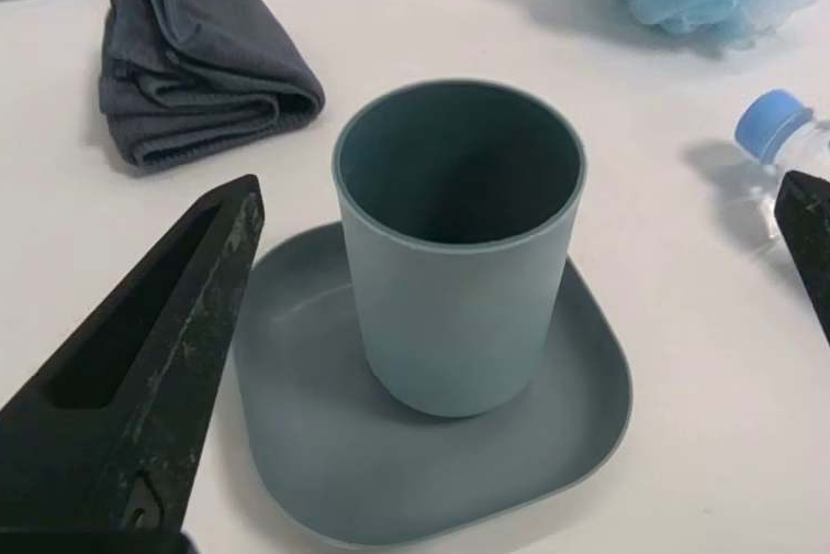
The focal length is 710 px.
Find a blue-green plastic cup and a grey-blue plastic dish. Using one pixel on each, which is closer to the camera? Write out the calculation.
Blue-green plastic cup: at (460, 308), depth: about 19.6 cm
Grey-blue plastic dish: at (438, 506), depth: about 23.5 cm
Compare the depths: 19.6 < 23.5
Answer: blue-green plastic cup
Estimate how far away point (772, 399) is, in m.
0.27
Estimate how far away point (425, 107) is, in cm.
22.8
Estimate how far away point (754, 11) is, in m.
0.40
